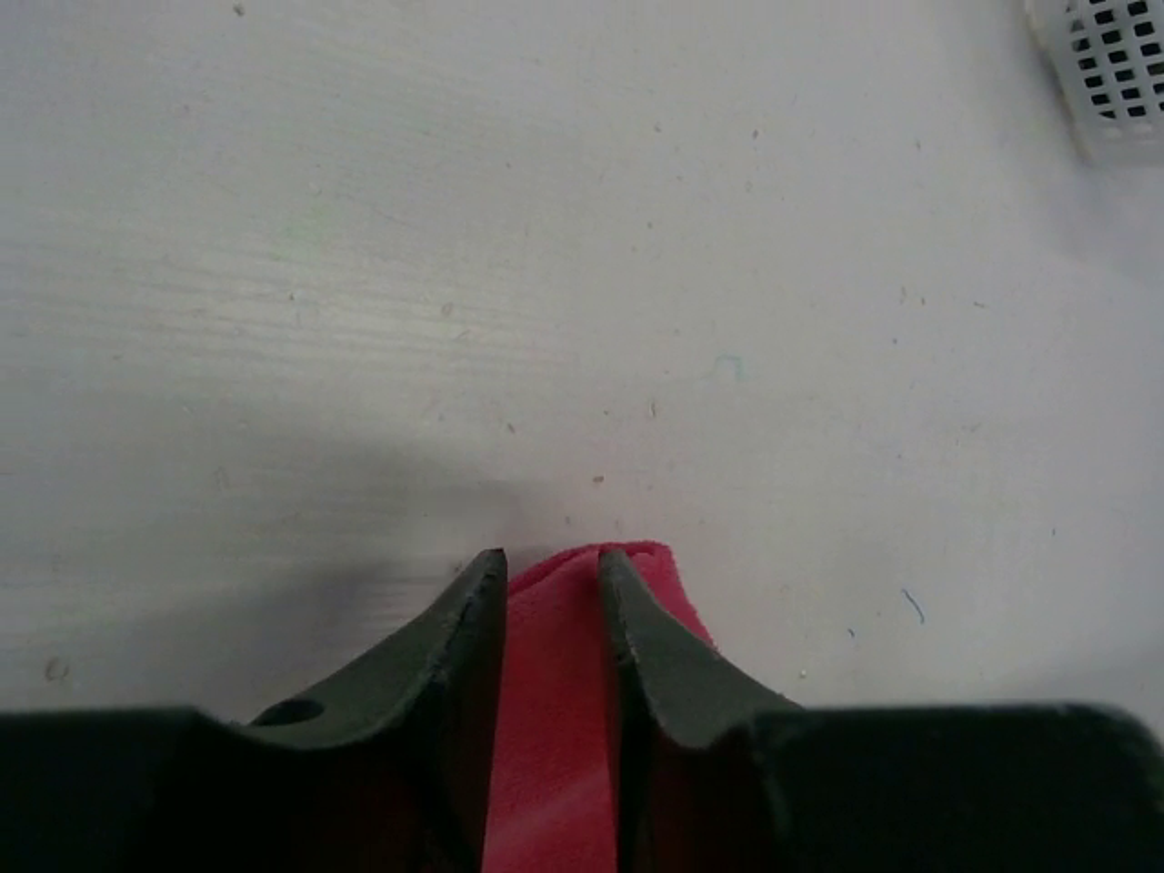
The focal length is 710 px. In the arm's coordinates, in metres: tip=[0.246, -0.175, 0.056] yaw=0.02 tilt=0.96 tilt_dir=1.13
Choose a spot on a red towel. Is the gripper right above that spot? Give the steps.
Red towel: pixel (551, 819)
Where the gripper would land: (463, 531)
Offset right in the picture ≈ 0.021 m
Offset up in the picture ≈ -0.079 m
Picture right, in the arm's axes = (cos(yaw), sin(yaw)) = (cos(0.02), sin(0.02)) = (1.000, 0.020)
Picture up, in the arm's axes = (-sin(yaw), cos(yaw)) = (-0.020, 1.000)
Move = offset right · picture right + offset up · picture up = 0.021 · (1.000, 0.020) + (-0.079) · (-0.020, 1.000) = (0.023, -0.079) m
Goal = tip + move = (0.246, -0.175) + (0.023, -0.079) = (0.269, -0.254) m
Length of the move = √(0.023² + (-0.079)²) = 0.082 m
Lined up (within 0.02 m)? 0.082 ≥ 0.02, so no
